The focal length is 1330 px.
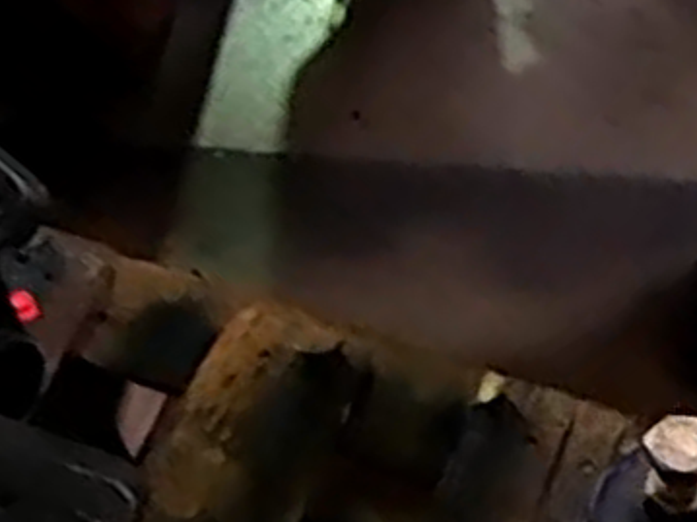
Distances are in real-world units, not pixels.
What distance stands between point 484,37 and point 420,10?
0.055 metres

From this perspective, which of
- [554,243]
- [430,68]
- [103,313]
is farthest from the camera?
[430,68]

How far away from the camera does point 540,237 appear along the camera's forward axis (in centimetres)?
82.6

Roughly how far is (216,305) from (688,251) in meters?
0.291

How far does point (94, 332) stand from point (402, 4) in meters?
0.372

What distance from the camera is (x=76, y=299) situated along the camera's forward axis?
686 mm

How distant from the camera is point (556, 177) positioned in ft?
2.839

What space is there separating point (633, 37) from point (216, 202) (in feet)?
1.016

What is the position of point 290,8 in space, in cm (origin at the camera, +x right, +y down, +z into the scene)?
(-4.1, -17.9, 94.3)

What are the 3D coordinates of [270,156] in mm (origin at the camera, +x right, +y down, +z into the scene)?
(-50, -68, 866)

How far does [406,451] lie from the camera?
645 millimetres

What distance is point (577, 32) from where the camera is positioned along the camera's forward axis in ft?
3.001

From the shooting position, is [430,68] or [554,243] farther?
[430,68]

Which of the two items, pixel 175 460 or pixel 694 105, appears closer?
pixel 175 460

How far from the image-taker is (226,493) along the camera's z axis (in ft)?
2.046

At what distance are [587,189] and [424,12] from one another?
0.182 metres

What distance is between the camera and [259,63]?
0.919 m

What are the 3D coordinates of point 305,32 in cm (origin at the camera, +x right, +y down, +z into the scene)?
(-3.0, -16.1, 93.4)

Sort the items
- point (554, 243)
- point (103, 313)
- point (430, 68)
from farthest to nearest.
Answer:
point (430, 68), point (554, 243), point (103, 313)

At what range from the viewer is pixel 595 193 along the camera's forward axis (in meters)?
0.850

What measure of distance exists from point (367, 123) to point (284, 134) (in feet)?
0.183

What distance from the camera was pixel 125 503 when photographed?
425 mm

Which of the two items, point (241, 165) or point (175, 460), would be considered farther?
point (241, 165)
